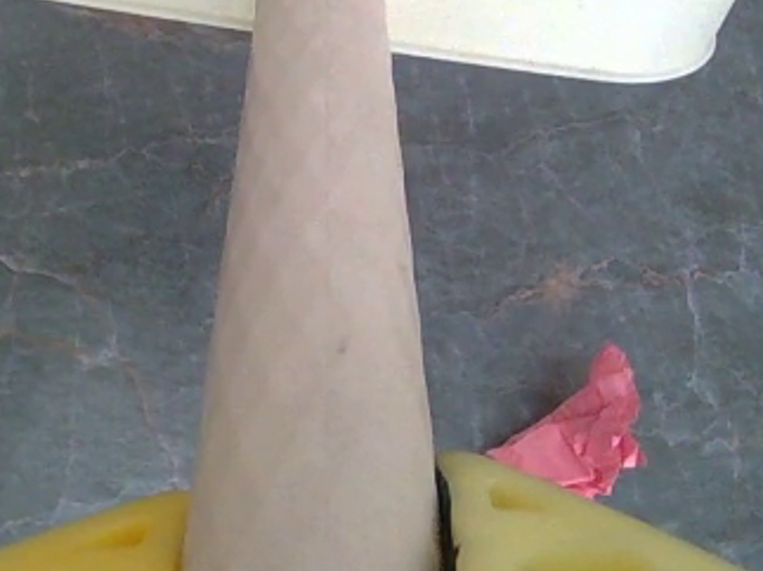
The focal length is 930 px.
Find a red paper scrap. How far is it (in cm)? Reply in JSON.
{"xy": [579, 447], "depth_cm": 27.4}
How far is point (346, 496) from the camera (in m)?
0.08
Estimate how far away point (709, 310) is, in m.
0.34
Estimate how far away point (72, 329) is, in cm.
23.9
